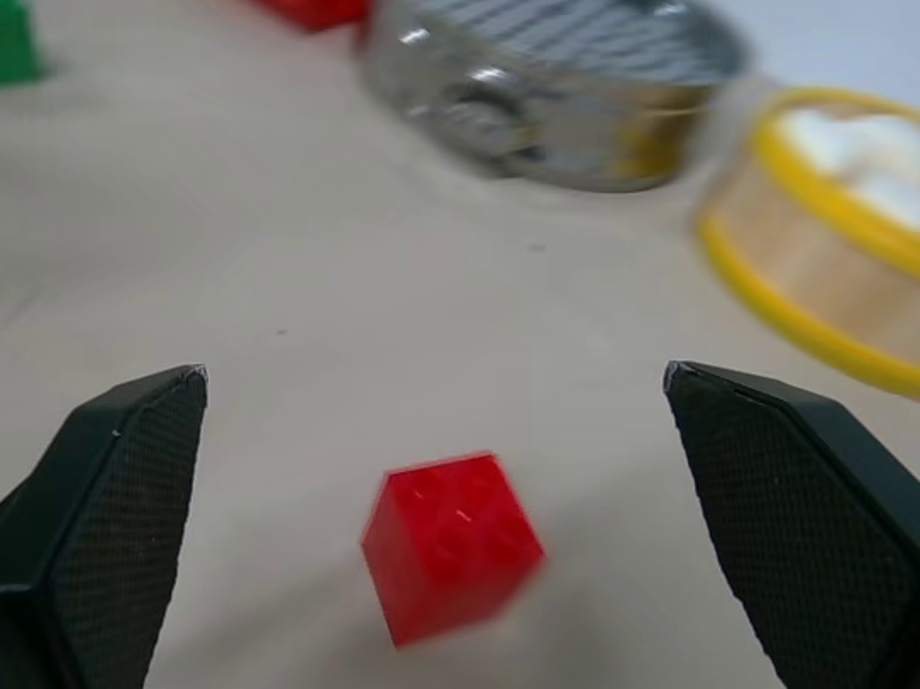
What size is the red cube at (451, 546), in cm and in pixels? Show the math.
True size ≈ 4.0 cm
Edges: (424, 464), (476, 621)
Size in the image = sqrt((476 - 424)^2 + (621 - 464)^2) = 165 px
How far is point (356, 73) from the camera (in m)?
0.38
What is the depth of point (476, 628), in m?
0.16
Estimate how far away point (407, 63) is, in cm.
34.7
